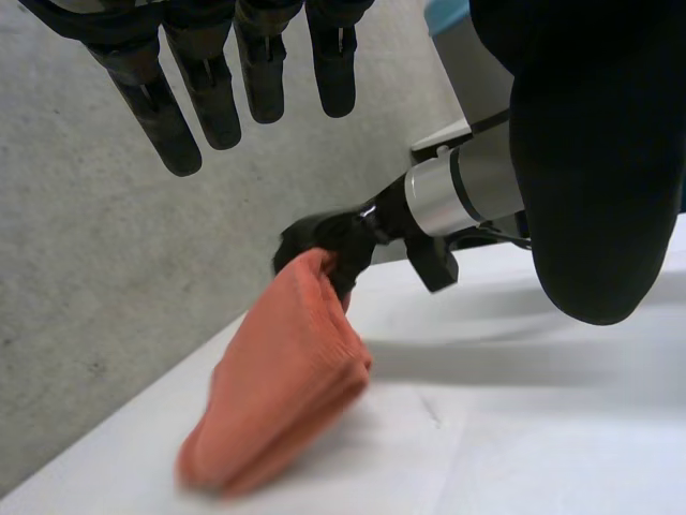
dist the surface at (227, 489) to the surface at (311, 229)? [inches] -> 9.5
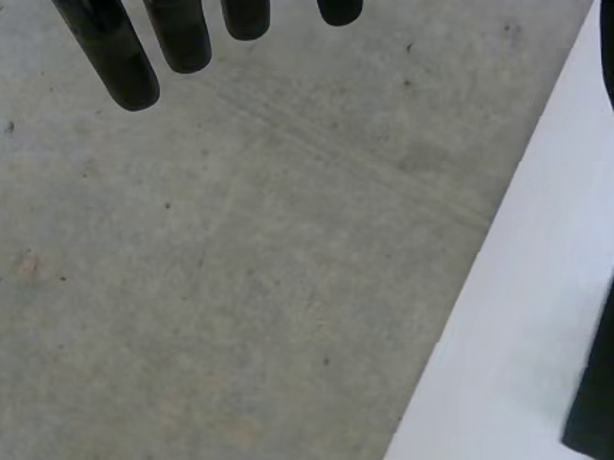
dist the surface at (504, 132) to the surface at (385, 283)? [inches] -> 8.5
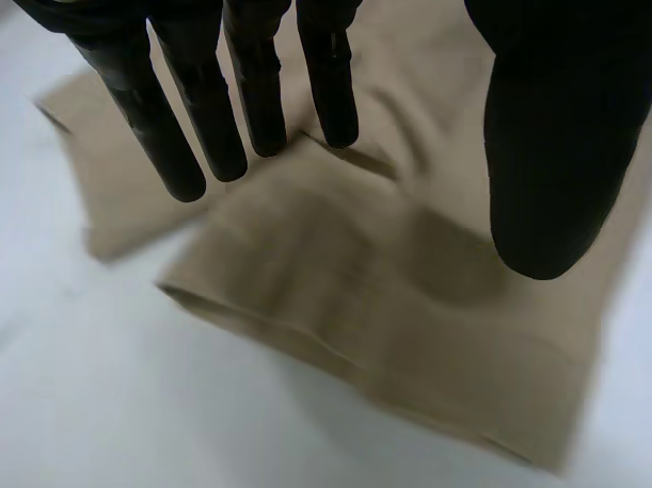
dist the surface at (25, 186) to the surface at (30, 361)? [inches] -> 6.7
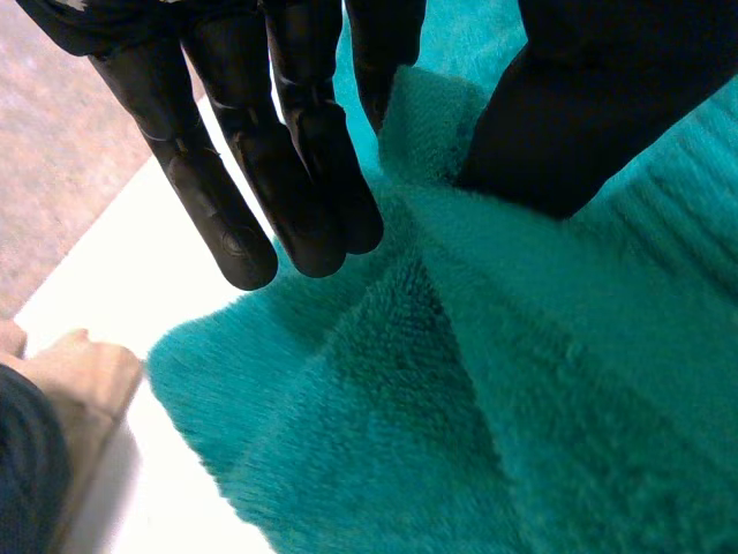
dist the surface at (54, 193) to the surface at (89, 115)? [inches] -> 3.8
